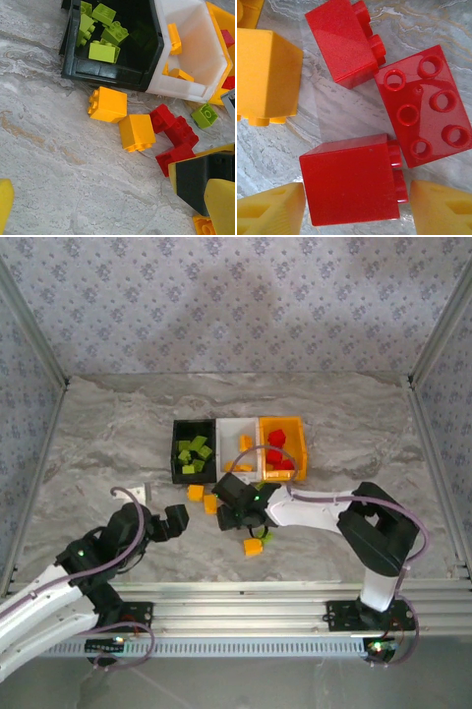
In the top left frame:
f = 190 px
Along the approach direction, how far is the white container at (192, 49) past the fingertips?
Around 29.9 cm.
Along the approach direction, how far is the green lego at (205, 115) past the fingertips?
Around 22.2 cm.
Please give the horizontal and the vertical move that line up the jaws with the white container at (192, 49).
15.1 cm to the right and 3.5 cm up.
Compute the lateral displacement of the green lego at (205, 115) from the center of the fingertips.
16.2 cm to the right.
